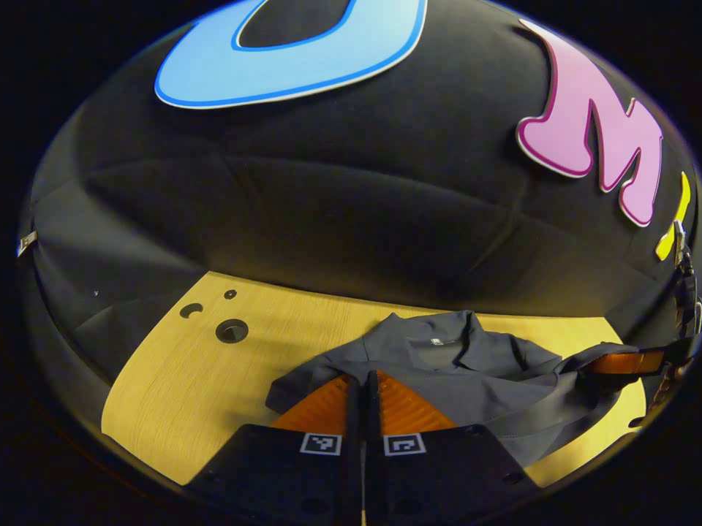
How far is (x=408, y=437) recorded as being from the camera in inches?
2.37

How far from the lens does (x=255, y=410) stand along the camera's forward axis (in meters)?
0.213

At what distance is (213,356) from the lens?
274 millimetres

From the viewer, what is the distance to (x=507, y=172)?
181mm

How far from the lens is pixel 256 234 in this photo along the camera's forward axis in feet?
0.980

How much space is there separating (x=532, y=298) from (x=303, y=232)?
0.409m

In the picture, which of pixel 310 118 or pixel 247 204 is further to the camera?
pixel 247 204

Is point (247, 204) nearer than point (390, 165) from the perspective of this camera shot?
No

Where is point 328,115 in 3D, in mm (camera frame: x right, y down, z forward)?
(-22, -150, 171)

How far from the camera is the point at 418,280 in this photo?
1.071 ft

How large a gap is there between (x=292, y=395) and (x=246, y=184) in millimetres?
278

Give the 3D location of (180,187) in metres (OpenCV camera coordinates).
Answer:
(-0.234, -0.118, 0.241)

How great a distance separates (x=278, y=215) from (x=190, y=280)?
12.54 inches

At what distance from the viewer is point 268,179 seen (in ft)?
0.751

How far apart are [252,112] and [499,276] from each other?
0.389 meters

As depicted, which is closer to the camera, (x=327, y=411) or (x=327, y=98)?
(x=327, y=411)

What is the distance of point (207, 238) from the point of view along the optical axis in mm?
320

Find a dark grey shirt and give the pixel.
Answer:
[476, 380]
